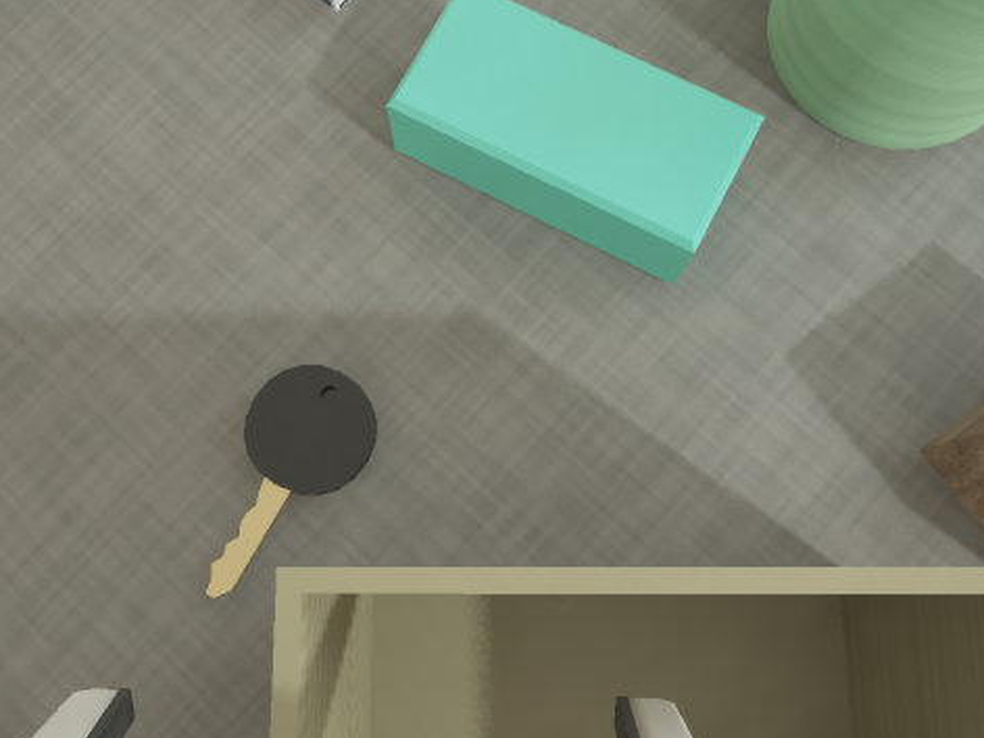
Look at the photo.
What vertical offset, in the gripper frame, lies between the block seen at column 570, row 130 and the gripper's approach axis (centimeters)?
7.8 centimetres up

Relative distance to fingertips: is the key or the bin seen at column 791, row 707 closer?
the key

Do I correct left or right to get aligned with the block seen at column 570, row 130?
right

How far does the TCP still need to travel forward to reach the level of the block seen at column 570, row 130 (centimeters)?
7.1 centimetres

